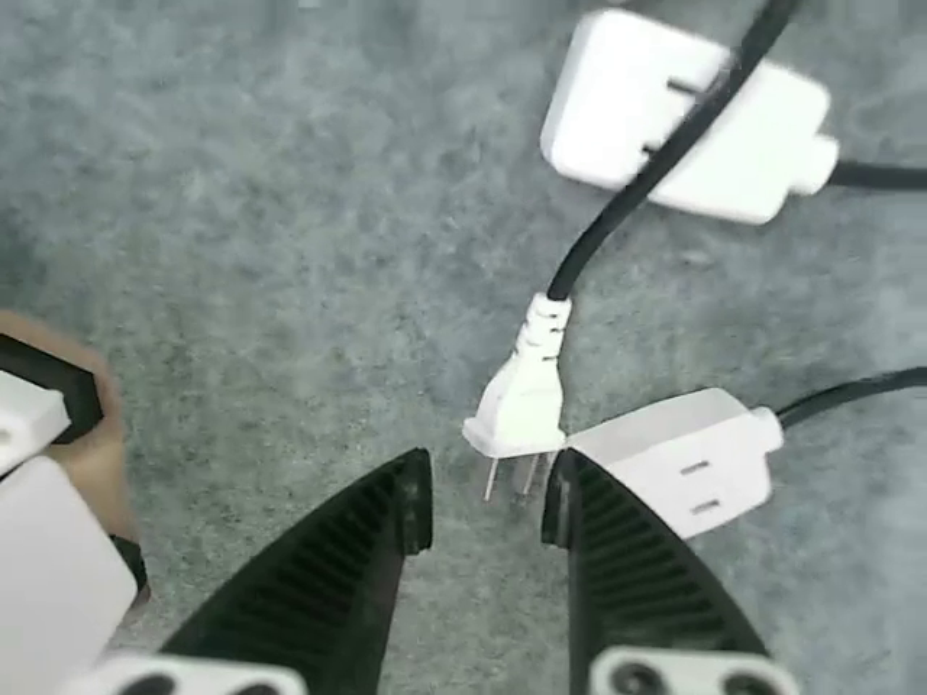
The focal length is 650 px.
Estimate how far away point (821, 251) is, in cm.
15.8
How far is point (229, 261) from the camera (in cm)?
15.1
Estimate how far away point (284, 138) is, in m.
0.140
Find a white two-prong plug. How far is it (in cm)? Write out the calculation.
Pixel: (516, 420)
Edge pixels: (491, 380), (560, 417)
Size in the image = sqrt((560 - 491)**2 + (417 - 380)**2) = 78 px
Physical size ~ 2.0 cm
Distance = focal length * physical size / size in the image = 650 * 2.0 / 78 = 16.7 cm
